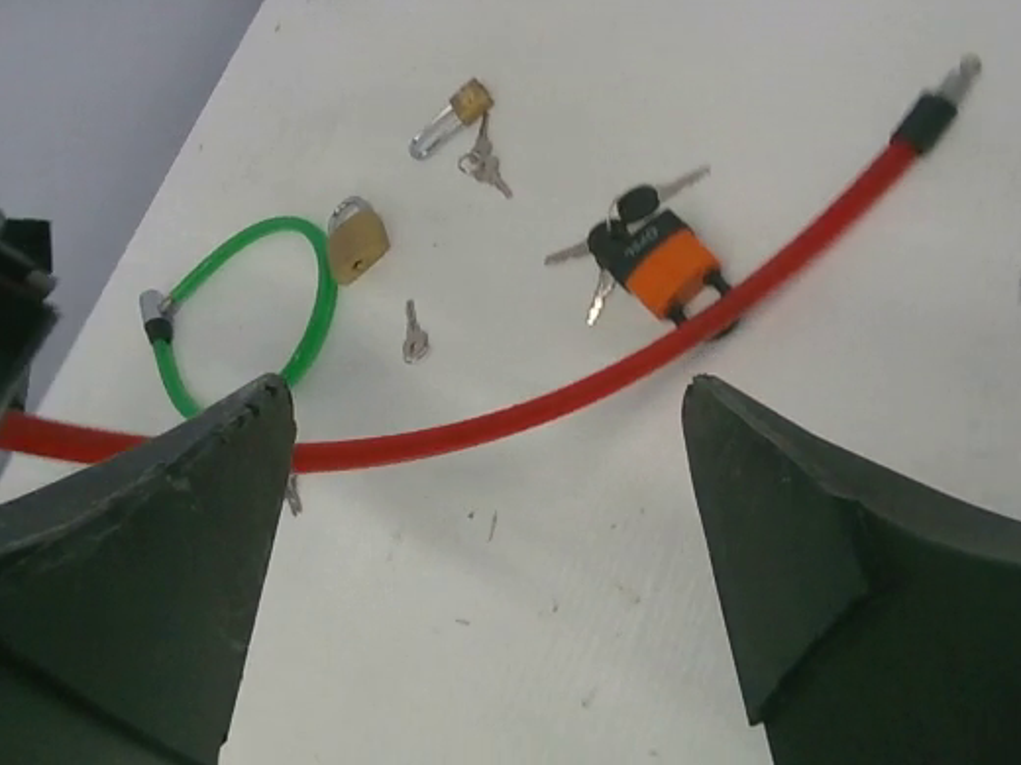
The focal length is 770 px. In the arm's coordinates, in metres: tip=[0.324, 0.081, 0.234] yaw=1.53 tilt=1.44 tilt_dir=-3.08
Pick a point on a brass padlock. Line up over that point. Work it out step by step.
Brass padlock: at (358, 230)
Going straight down, the gripper lands at: (817, 568)
Gap right in the picture ≈ -0.269 m
Gap up in the picture ≈ 0.263 m
Picture right, in the arm's axes = (cos(yaw), sin(yaw)) = (cos(1.53), sin(1.53)) = (0.041, 0.999)
Picture up, in the arm's axes = (-sin(yaw), cos(yaw)) = (-0.999, 0.041)
Move = gap right · picture right + gap up · picture up = -0.269 · (0.041, 0.999) + 0.263 · (-0.999, 0.041) = (-0.274, -0.258) m
New position = tip + move = (0.324, 0.081) + (-0.274, -0.258) = (0.050, -0.177) m
Length of the move = √((-0.274)² + (-0.258)²) = 0.376 m
Lined up before the move (within 0.02 m)? 0.376 ≥ 0.02, so no
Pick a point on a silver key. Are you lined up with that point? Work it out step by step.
Silver key: at (419, 342)
Going straight down, the gripper lands at: (817, 568)
Gap right in the picture ≈ -0.217 m
Gap up in the picture ≈ 0.163 m
Picture right, in the arm's axes = (cos(yaw), sin(yaw)) = (cos(1.53), sin(1.53)) = (0.041, 0.999)
Picture up, in the arm's axes = (-sin(yaw), cos(yaw)) = (-0.999, 0.041)
Move = gap right · picture right + gap up · picture up = -0.217 · (0.041, 0.999) + 0.163 · (-0.999, 0.041) = (-0.172, -0.210) m
New position = tip + move = (0.324, 0.081) + (-0.172, -0.210) = (0.152, -0.129) m
Length of the move = √((-0.172)² + (-0.210)²) = 0.271 m
Lined up (within 0.02 m)? 0.271 ≥ 0.02, so no
